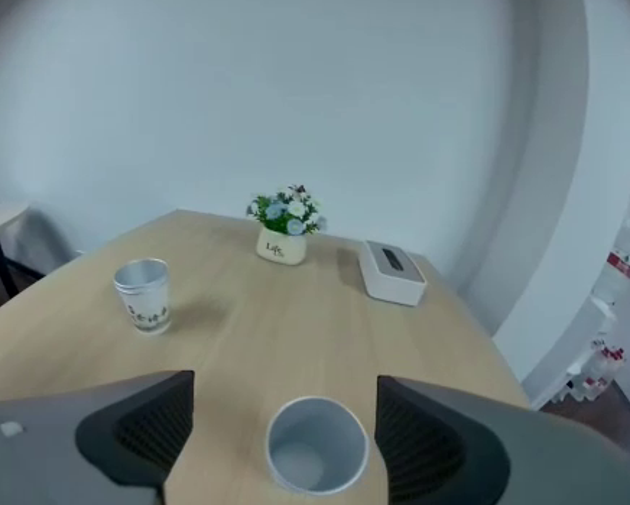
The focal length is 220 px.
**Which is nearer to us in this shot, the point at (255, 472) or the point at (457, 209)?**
The point at (255, 472)

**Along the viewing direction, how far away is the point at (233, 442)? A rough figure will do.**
7 inches

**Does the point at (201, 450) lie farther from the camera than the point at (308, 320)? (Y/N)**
N

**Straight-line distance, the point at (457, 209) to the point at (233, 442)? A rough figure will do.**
35 inches

